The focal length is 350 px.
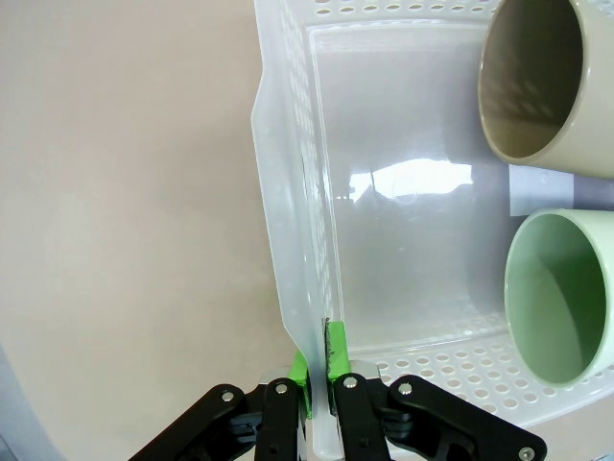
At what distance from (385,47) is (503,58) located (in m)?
0.07

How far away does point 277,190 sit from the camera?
10.8 centimetres

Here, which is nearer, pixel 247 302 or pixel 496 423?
pixel 496 423

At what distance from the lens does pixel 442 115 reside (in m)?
0.17

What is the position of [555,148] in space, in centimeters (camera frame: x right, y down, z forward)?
(9.3, -3.2, 10.3)

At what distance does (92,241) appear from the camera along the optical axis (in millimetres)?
223

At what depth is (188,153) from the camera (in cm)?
19.9

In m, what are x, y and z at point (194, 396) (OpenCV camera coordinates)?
(-0.089, 0.126, 0.245)

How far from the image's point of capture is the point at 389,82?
0.569 ft

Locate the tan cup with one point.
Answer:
(537,81)

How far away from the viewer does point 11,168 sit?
0.721ft

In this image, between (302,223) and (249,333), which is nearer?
(302,223)

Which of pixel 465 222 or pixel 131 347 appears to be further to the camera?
pixel 131 347

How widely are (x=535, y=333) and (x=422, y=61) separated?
16.6 cm

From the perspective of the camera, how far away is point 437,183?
7.26 inches

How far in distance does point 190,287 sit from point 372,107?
0.16 m

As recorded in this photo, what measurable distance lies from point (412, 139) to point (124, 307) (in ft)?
0.75

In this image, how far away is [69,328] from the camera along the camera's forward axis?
24.9 centimetres
